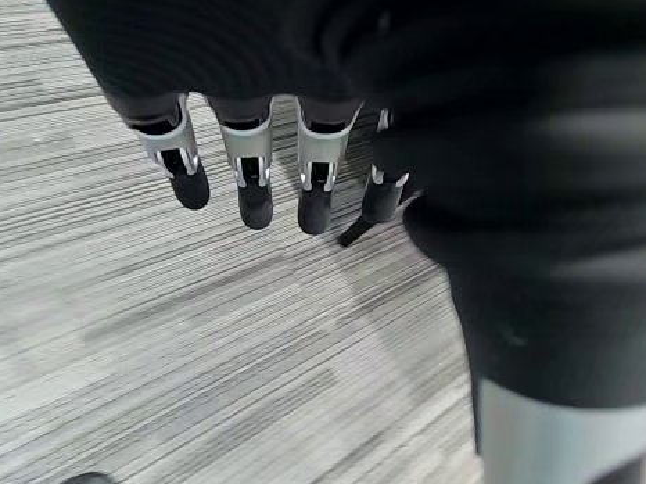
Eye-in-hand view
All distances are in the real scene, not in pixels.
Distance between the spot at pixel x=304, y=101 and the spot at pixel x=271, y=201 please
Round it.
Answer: 0.08 m
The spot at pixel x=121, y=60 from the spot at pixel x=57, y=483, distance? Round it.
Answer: 0.54 m
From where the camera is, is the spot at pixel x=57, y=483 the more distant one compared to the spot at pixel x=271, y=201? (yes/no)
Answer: yes
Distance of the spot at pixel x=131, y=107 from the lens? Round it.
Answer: 0.10 m
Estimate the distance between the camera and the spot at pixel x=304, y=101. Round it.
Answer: 0.11 m
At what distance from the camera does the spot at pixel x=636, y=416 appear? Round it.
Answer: 0.06 m
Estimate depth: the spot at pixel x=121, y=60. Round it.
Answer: 0.08 m
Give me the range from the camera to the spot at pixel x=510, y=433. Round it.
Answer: 0.07 m
